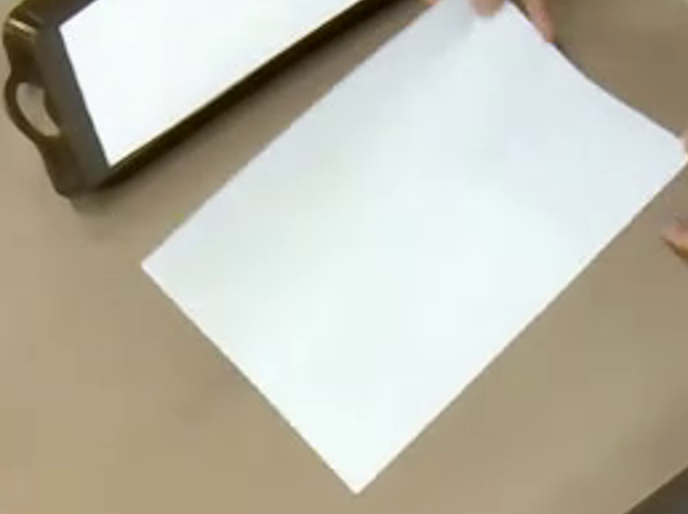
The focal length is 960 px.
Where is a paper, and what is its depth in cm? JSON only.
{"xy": [382, 251], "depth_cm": 60.8}
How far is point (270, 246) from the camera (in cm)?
63.3
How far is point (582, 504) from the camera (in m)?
0.506
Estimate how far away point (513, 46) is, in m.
0.655
